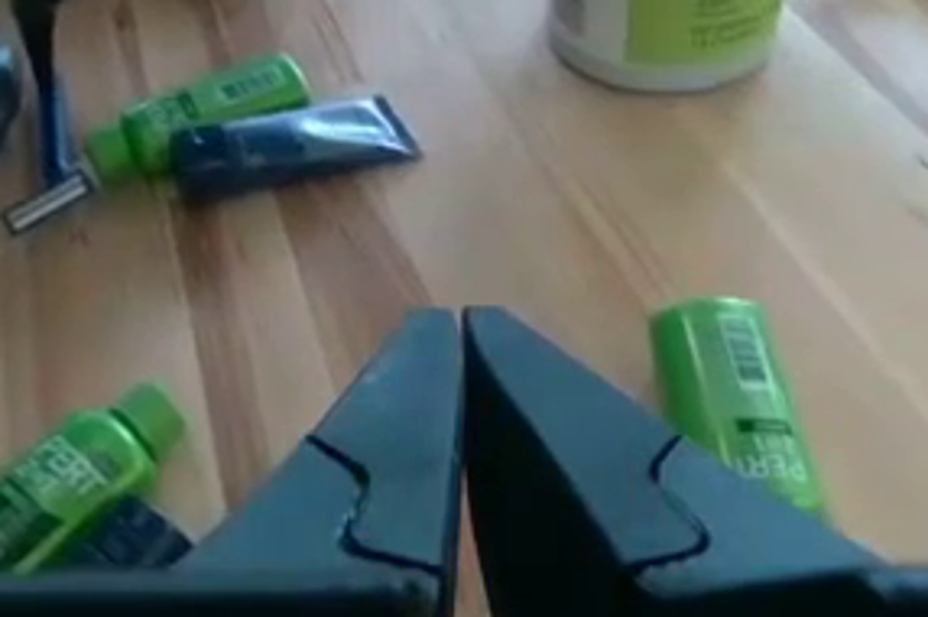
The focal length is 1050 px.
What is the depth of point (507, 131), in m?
0.455
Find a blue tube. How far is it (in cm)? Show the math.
Pixel: (238, 157)
Opposite edges: (172, 170), (404, 123)
Size in the image = √((404 - 172)² + (170 - 123)²) = 237 px
Real size ≈ 10.2 cm
Distance = focal length · real size / size in the image = 1050 · 10.2 / 237 = 45.2 cm
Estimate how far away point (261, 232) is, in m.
0.421
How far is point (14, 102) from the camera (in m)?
0.475
